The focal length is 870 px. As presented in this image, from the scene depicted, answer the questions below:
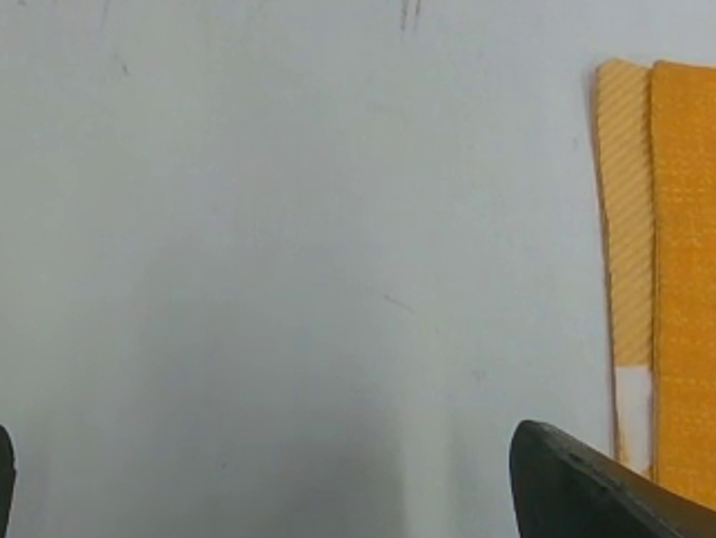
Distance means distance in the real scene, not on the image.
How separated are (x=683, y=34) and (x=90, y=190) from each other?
165 mm

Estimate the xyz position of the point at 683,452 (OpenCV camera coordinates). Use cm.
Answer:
(7.0, 4.0, 19.4)

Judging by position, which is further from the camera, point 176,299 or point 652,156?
point 652,156

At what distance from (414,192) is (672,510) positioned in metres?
0.125

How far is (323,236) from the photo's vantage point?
209 millimetres

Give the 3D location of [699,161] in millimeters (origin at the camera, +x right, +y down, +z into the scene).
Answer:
(84, -26, 230)

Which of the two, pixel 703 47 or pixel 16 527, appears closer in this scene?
pixel 16 527

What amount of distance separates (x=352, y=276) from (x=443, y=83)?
0.062m

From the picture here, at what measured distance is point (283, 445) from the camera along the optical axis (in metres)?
0.185

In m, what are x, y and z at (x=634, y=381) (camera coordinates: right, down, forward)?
(0.061, 0.026, 0.202)

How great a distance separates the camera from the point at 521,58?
242mm

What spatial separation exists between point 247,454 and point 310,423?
1.5 cm

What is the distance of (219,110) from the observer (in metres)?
0.223

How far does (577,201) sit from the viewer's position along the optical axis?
0.732 ft

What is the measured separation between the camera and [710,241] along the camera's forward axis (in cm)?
21.9

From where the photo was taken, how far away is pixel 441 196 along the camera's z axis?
0.218m

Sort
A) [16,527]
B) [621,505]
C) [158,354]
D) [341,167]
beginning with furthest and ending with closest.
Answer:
[341,167] → [158,354] → [16,527] → [621,505]

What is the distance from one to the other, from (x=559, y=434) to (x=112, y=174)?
0.414 ft

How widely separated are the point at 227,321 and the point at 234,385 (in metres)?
0.016

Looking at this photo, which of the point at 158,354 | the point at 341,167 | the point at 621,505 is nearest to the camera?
the point at 621,505

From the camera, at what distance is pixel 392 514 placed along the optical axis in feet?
0.594

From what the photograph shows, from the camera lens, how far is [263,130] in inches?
8.72

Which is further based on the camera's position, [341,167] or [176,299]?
[341,167]
